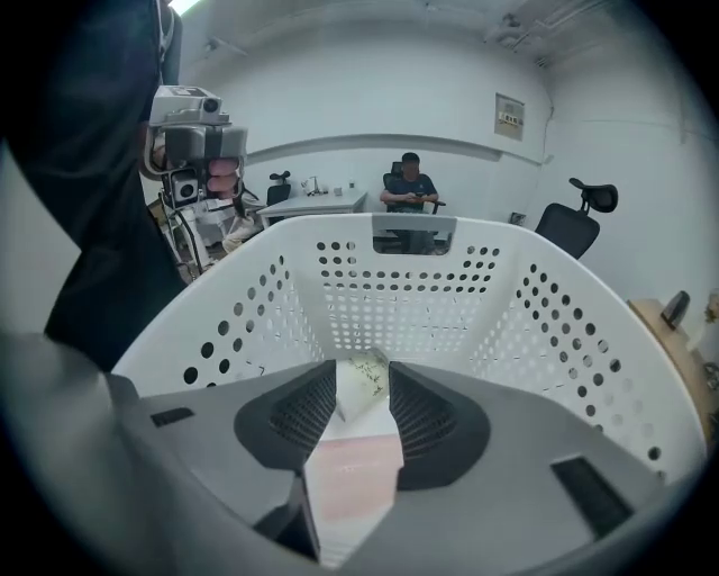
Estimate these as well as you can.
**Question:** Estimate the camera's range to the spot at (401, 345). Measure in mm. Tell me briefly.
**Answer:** Looking through the camera, the spot at (401, 345) is about 233mm away.

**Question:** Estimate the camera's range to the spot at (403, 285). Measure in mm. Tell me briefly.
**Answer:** Looking through the camera, the spot at (403, 285) is about 183mm away.

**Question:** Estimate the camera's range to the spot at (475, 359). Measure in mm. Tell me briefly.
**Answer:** Looking through the camera, the spot at (475, 359) is about 210mm away.

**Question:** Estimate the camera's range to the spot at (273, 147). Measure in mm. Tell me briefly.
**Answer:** Looking through the camera, the spot at (273, 147) is about 1863mm away.

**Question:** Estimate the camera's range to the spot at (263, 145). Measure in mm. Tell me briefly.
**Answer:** Looking through the camera, the spot at (263, 145) is about 1798mm away.

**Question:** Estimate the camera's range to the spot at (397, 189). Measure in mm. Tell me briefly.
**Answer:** Looking through the camera, the spot at (397, 189) is about 1786mm away.

